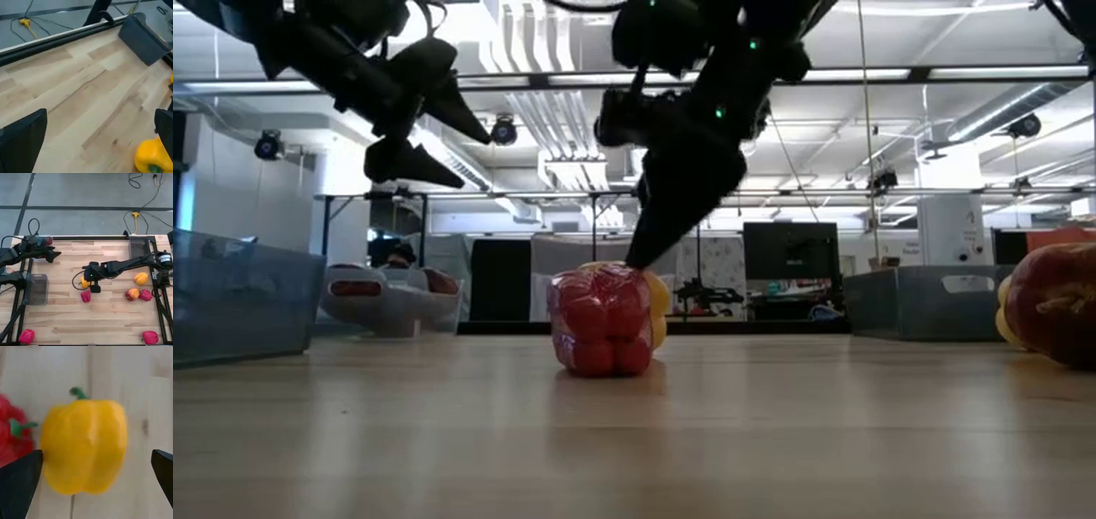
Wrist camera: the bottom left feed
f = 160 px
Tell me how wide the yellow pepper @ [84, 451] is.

6.3 cm

